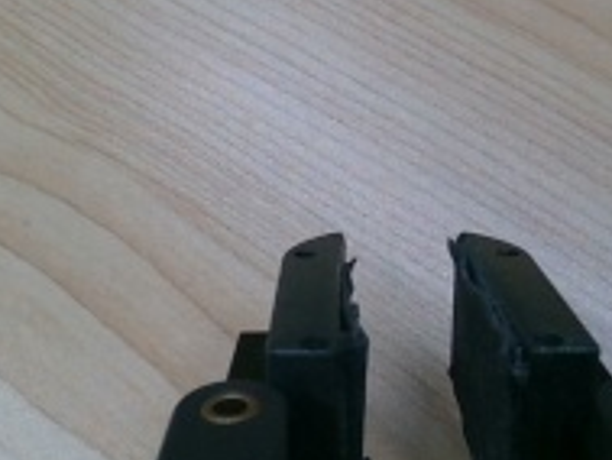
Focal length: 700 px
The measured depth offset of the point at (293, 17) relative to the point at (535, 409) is 87 mm.
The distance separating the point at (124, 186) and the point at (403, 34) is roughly 67 mm.
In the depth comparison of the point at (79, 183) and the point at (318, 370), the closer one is the point at (318, 370).
